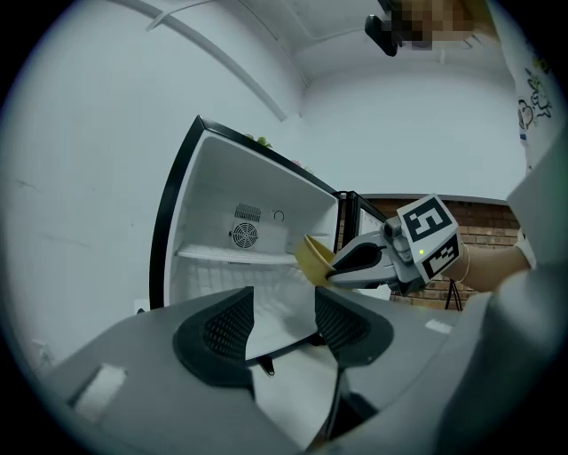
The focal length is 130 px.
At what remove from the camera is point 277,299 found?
0.48 metres

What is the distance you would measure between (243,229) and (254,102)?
99.8 centimetres

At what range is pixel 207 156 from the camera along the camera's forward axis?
21.6 cm

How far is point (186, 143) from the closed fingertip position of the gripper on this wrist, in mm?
236

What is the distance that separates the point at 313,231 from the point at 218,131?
0.36 metres

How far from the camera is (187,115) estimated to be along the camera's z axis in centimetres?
46.1

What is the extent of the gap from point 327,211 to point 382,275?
0.901 ft

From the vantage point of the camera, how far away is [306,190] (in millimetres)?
348

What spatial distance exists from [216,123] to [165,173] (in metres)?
0.49

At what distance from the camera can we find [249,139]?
0.21 metres

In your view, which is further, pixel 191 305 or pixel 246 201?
pixel 246 201

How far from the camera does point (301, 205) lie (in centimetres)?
46.7

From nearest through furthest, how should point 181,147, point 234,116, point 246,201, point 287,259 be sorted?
point 181,147, point 287,259, point 246,201, point 234,116

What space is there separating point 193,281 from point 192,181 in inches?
11.55

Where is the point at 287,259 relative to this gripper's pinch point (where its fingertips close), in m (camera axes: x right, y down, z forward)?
(-0.001, 0.039, 0.236)

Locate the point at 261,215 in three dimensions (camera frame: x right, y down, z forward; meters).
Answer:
(-0.084, -0.033, 0.462)

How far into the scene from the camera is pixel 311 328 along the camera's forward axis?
36.8 centimetres

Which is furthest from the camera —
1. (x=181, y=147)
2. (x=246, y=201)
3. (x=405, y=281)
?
(x=246, y=201)

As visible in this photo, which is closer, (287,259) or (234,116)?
(287,259)

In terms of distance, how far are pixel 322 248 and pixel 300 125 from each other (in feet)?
4.35

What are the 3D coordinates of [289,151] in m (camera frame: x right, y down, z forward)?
(0.037, -0.632, 1.069)

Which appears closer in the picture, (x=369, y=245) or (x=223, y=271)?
(x=369, y=245)

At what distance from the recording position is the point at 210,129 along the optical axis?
0.561ft

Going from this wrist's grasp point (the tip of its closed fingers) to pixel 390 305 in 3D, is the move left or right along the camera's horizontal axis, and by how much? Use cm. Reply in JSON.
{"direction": "right", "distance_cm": 4.6}

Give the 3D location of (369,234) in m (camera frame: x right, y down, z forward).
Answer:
(0.142, 0.016, 0.205)

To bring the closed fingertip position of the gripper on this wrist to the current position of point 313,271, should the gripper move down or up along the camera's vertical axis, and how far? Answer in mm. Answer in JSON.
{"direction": "down", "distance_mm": 26}

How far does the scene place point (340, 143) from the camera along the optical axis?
908mm
